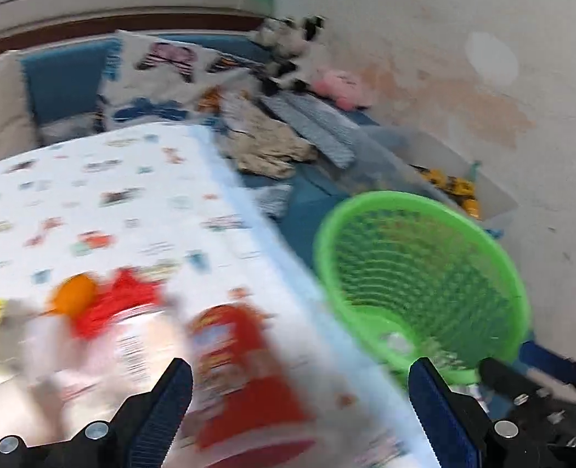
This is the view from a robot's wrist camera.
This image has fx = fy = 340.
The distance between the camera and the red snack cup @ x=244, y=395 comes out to 0.166 m.
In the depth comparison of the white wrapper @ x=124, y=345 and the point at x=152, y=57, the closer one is the white wrapper @ x=124, y=345.
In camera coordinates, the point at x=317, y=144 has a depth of 1.113 m.
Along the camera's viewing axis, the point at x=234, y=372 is 0.181 m out.
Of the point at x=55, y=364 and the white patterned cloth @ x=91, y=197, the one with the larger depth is the white patterned cloth @ x=91, y=197.
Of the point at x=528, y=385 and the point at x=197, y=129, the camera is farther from the point at x=197, y=129.
